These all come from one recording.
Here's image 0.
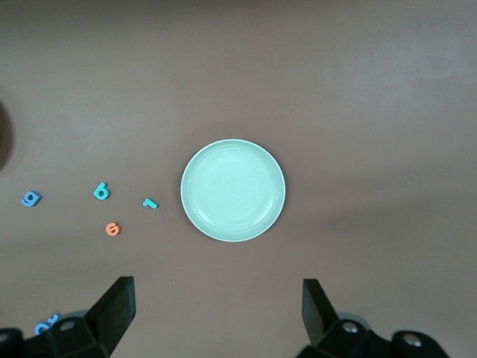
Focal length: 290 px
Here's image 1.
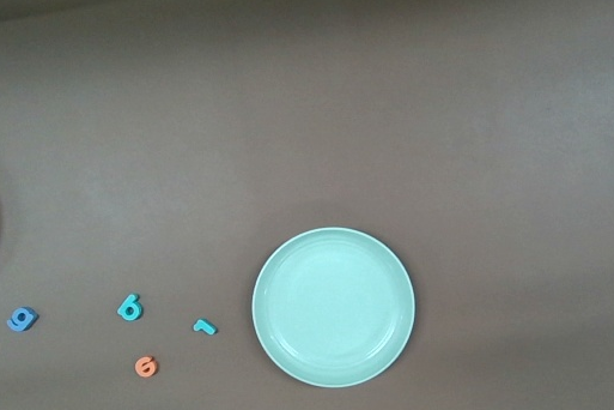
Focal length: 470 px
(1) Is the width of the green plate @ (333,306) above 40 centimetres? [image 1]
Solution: no
